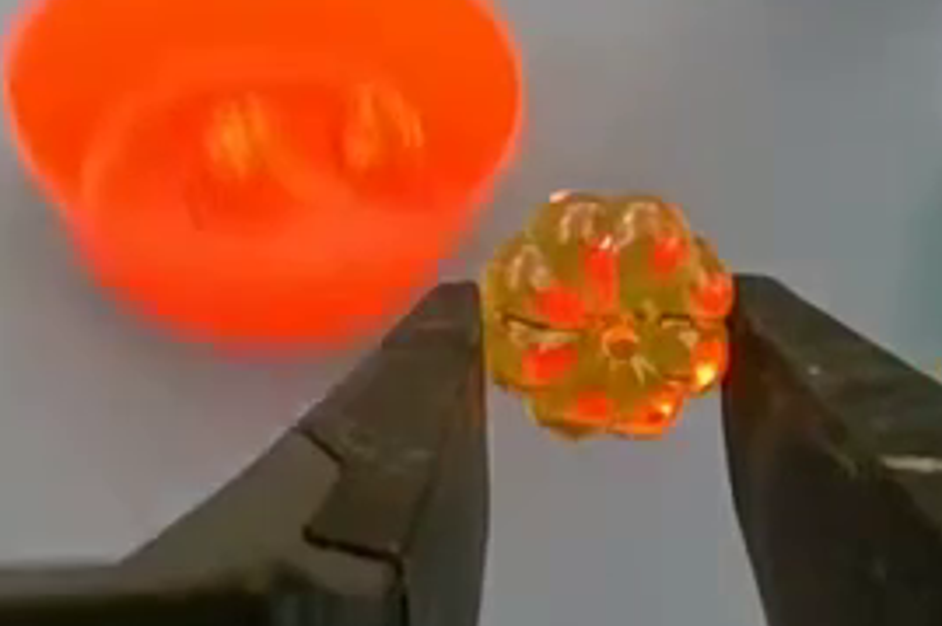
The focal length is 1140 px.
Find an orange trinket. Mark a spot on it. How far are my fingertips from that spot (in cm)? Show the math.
Where the fingertips would meet: at (600, 351), depth ~ 10.9 cm
Orange trinket: at (604, 309), depth ~ 10.0 cm
Ahead = object depth - fingertip depth = 10.0 - 10.9 = -0.9 cm
Right of the fingertips ~ -0.1 cm
Down from the fingertips ~ -0.5 cm
Total distance = sqrt(ahead**2 + right**2 + down**2) = sqrt((-0.9)**2 + (-0.1)**2 + (-0.5)**2) = 1.0 cm
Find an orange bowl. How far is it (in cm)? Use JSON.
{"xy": [264, 127], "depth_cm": 29.6}
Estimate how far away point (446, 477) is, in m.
0.073
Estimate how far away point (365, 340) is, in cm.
27.0
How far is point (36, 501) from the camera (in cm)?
23.2
